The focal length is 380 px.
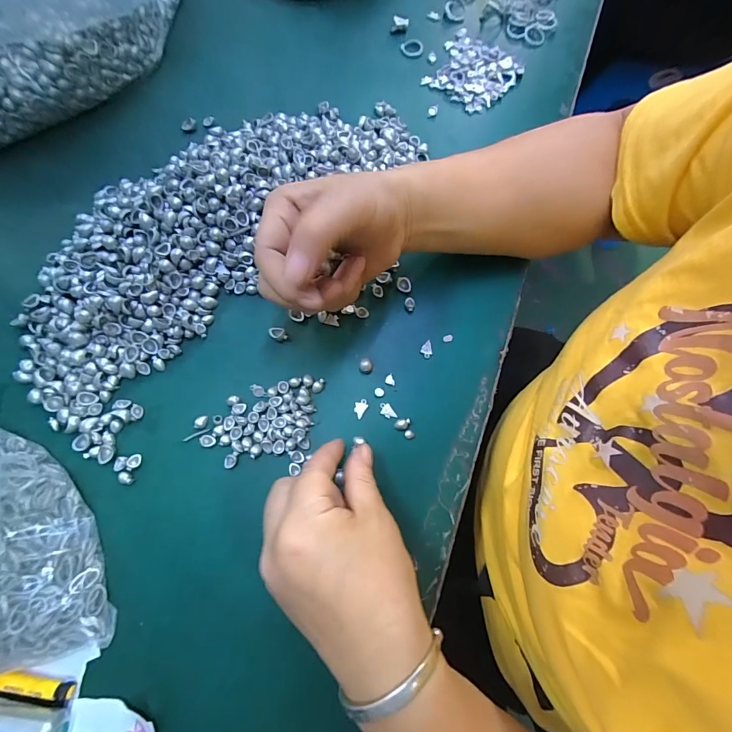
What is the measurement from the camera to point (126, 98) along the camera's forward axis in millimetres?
353

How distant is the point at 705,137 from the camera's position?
20.4 centimetres

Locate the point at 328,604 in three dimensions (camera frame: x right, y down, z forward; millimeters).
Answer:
(-16, 105, 168)

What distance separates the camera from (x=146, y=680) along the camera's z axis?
0.214 metres

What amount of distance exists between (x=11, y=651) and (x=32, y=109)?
1.250ft

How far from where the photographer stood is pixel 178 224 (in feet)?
0.953

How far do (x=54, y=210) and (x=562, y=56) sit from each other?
1.603ft

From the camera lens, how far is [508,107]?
0.363 m

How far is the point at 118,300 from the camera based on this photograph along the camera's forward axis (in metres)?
0.273

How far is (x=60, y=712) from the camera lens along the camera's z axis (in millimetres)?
202

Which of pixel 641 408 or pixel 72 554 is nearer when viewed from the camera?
pixel 641 408

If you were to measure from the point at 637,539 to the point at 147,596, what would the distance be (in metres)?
0.265

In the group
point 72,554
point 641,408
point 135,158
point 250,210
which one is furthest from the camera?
point 135,158

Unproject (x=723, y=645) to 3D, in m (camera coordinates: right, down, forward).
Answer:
(0.109, 0.085, 0.116)

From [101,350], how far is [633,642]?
331 millimetres

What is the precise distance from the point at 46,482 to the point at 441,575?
25.2cm

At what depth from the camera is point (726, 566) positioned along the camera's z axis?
136mm

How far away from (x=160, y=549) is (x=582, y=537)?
0.790 ft

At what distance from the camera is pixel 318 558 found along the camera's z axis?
0.172 metres

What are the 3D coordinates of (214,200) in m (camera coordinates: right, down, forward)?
(-0.116, -0.127, 0.290)

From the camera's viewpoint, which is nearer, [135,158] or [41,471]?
[41,471]

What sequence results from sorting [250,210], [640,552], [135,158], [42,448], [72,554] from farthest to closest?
1. [135,158]
2. [250,210]
3. [42,448]
4. [72,554]
5. [640,552]

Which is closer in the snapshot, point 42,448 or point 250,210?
point 42,448
